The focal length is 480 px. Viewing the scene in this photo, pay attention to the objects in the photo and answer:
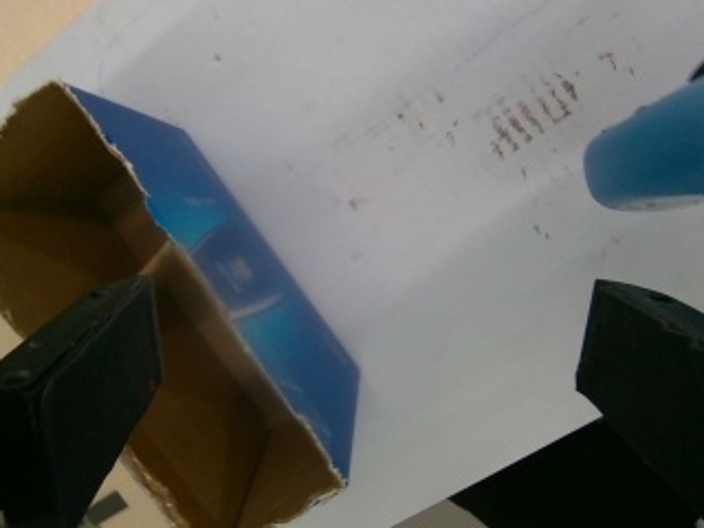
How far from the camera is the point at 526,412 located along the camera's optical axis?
1.330ft

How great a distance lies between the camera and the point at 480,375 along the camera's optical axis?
401mm

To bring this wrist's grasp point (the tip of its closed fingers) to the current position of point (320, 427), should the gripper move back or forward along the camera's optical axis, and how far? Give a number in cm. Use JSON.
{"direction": "forward", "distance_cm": 13.6}

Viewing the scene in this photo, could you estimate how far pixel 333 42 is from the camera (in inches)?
14.28

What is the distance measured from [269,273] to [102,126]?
0.149m

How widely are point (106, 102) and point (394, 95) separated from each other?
0.676 ft

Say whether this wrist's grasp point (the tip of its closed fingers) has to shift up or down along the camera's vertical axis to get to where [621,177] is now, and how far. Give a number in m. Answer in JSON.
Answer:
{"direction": "up", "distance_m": 0.049}

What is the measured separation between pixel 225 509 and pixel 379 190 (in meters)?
0.249

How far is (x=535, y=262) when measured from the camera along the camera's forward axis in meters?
0.385

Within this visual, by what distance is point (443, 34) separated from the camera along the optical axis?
1.180 ft

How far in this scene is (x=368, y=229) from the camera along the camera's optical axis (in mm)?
384

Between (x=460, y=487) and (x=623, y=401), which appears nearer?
(x=623, y=401)

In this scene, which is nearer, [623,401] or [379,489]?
[623,401]

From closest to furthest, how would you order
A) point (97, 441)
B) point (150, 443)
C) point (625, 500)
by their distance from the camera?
point (97, 441) → point (150, 443) → point (625, 500)

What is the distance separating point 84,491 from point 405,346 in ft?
1.123

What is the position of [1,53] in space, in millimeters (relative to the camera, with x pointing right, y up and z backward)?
(-292, 175, -375)

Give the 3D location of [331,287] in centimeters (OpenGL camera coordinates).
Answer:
(-1.8, -1.9, -39.3)

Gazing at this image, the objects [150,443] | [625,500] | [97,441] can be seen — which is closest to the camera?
[97,441]

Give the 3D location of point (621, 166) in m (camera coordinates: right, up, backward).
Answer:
(0.126, 0.046, -0.232)

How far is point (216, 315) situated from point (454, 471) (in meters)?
0.244

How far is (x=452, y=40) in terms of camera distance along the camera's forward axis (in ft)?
1.182

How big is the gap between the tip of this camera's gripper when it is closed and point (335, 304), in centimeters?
28.3

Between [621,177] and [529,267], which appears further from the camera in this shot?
[529,267]

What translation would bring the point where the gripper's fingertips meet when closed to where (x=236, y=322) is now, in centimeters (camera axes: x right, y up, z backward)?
(-5.9, -2.1, -12.1)

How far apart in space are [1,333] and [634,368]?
20.21 inches

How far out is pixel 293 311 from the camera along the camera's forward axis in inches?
13.20

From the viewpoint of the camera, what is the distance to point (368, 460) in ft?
1.370
